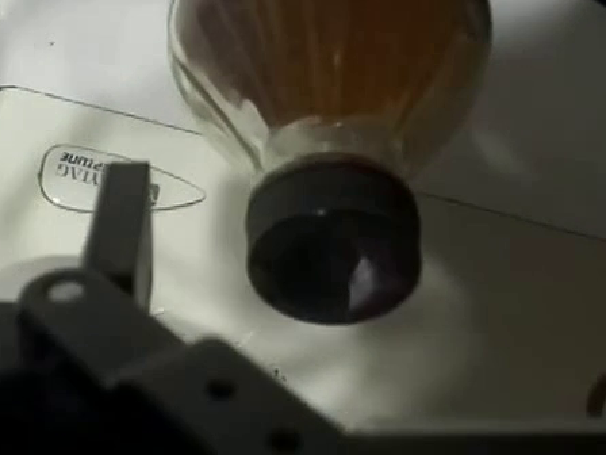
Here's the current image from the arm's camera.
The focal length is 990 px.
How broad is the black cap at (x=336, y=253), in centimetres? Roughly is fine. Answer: About 3 centimetres.
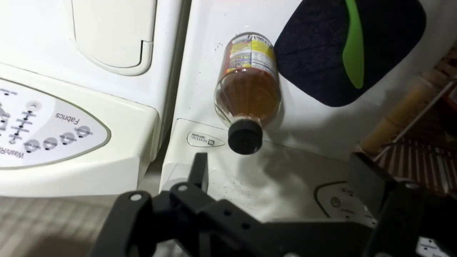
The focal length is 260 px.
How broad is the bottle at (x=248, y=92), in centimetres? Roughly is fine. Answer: About 7 centimetres.
